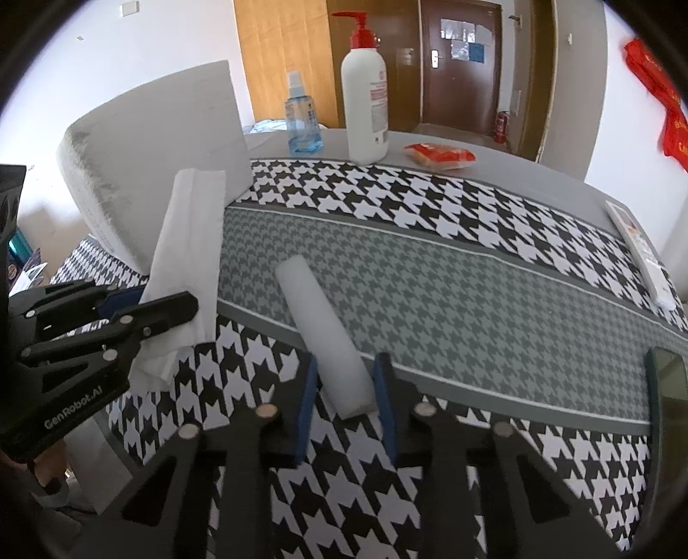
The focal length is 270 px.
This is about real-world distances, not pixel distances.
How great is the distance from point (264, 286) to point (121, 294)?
0.319 feet

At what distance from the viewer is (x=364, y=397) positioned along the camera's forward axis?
0.111 metres

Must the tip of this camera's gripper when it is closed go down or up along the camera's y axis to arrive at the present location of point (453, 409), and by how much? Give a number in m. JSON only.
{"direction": "down", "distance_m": 0.020}

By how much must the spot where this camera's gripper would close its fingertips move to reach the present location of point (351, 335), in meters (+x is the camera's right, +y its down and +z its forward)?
(0.003, -0.013, 0.015)

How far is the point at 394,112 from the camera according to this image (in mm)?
1960

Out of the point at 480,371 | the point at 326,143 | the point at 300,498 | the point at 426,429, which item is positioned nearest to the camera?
the point at 426,429

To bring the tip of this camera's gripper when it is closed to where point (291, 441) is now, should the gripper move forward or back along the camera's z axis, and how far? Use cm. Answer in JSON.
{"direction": "back", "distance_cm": 6.3}

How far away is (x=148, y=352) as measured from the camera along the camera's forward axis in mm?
113

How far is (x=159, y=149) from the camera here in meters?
0.155

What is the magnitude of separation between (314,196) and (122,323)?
20.8 centimetres

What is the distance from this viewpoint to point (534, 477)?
0.142 feet

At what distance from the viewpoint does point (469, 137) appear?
2.599 m

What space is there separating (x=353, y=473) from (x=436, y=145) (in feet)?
1.110

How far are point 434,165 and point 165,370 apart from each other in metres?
0.311

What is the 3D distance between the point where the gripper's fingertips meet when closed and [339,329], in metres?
0.019

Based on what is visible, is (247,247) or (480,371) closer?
(480,371)

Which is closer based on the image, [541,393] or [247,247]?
[541,393]

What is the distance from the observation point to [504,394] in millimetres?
111

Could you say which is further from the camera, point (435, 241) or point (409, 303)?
point (435, 241)

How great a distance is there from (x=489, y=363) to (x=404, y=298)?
0.211 feet

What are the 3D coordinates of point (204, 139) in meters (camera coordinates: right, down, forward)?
(-0.133, -0.146, 0.194)

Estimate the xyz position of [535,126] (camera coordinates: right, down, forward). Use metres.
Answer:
(1.768, -1.537, 1.579)

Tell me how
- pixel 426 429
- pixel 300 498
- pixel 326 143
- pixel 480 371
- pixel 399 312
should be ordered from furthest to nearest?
pixel 326 143 → pixel 399 312 → pixel 480 371 → pixel 300 498 → pixel 426 429

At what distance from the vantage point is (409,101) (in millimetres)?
2292

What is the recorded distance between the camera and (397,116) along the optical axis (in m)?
2.064

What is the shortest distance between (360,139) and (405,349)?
245mm

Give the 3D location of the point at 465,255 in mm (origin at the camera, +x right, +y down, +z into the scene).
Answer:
(89, -27, 178)
